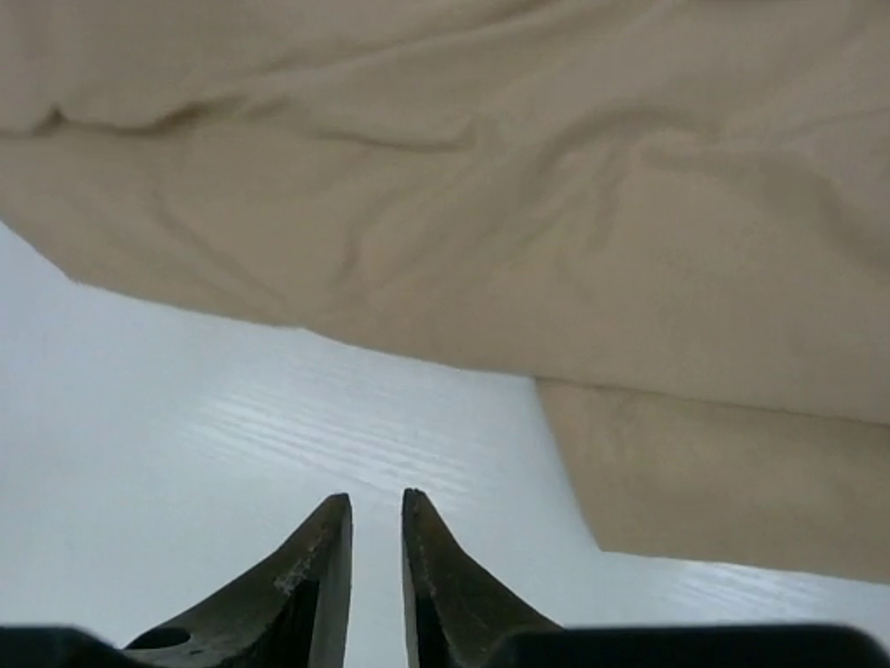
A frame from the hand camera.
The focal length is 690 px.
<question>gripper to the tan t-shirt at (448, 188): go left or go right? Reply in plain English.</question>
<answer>Right, I think.</answer>
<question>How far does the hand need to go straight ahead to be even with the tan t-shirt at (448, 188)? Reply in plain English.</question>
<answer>Looks like 19.0 cm.</answer>
